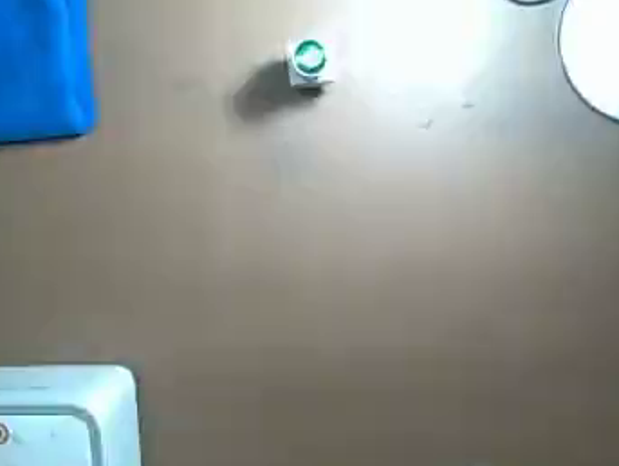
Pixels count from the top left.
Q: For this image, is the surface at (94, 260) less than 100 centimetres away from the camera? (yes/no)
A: yes
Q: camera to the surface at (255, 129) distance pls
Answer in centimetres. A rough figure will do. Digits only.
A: 59
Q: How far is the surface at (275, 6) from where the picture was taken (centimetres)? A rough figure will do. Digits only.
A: 57
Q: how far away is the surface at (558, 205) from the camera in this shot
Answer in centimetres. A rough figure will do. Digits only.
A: 59
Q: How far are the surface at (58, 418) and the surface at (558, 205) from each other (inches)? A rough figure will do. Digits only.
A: 17
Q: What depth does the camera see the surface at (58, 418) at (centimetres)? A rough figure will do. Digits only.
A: 49
